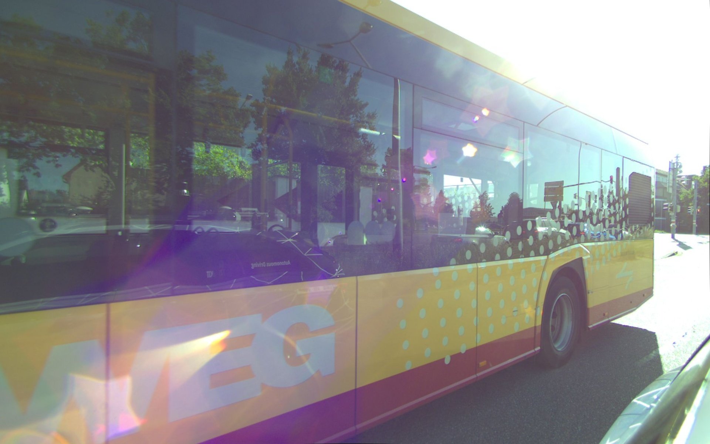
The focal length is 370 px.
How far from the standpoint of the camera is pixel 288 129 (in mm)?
4086

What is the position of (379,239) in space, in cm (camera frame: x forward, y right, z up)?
(492, 40, -29)

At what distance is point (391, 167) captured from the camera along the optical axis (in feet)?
15.1

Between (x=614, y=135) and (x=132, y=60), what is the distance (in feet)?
17.5

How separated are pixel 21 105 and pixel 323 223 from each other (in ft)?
9.12

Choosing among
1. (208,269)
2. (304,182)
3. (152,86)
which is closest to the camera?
(152,86)

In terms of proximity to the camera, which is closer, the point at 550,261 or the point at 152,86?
the point at 152,86

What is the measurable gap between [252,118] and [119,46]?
2450 mm

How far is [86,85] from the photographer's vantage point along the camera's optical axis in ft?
9.62

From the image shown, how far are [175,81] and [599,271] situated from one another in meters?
4.79

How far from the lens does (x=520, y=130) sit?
323 centimetres

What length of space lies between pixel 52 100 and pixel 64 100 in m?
0.11

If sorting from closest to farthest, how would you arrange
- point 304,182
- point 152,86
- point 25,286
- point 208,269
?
point 152,86 → point 25,286 → point 208,269 → point 304,182

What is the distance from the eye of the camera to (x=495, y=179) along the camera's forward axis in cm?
722

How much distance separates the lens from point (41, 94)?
2.86 meters

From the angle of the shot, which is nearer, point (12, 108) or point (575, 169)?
point (12, 108)

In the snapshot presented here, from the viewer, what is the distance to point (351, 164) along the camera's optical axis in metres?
5.31

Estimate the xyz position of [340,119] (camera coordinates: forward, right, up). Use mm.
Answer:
(3084, -85, 793)

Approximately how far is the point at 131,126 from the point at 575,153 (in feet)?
18.9

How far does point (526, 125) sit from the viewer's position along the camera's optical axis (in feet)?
10.8

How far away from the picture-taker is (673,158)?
33113 millimetres

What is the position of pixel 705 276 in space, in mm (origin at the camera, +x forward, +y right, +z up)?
(10350, 10013, -1596)

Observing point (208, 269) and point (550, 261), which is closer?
point (550, 261)
